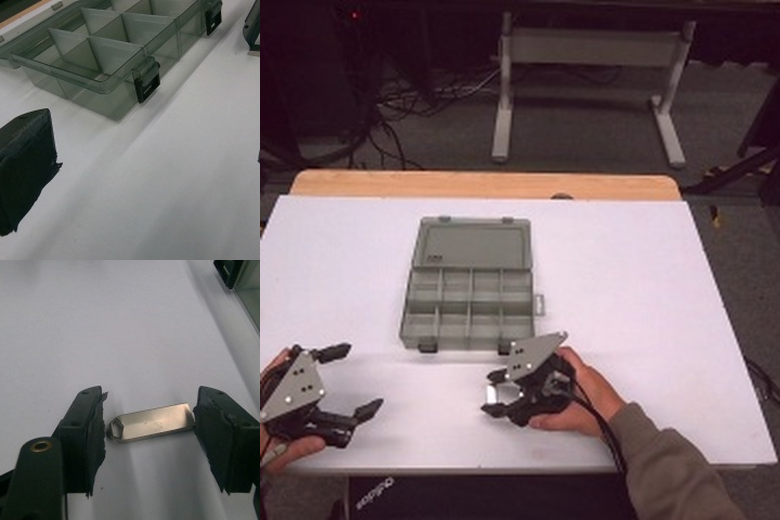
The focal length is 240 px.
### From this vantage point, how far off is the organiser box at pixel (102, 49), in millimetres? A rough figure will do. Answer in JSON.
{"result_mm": 215}

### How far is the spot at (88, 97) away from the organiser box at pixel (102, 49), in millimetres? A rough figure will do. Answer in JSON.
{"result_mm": 52}

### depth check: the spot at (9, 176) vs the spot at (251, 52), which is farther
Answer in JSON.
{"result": "spot at (251, 52)"}

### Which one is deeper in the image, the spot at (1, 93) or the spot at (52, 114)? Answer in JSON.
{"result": "spot at (1, 93)"}

